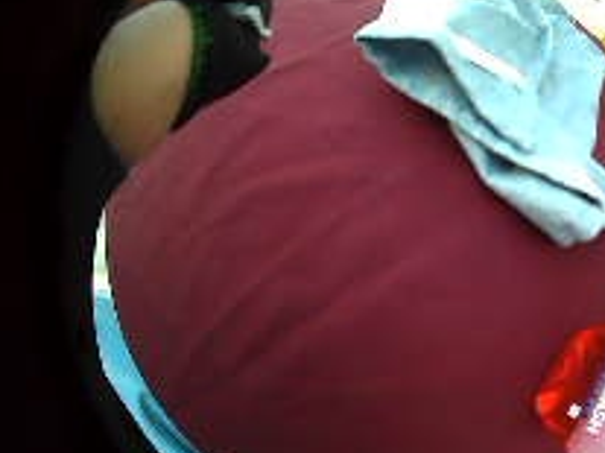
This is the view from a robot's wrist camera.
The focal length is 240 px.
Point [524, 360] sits 8.8 centimeters from the camera.
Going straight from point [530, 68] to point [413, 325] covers 23.3 centimeters.
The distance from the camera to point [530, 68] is 10.6 centimeters.
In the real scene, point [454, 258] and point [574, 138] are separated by 16.7 centimeters, point to point.
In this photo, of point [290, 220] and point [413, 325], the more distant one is point [290, 220].
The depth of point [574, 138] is 9.5 centimeters.
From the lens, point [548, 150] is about 9.6 centimeters away.
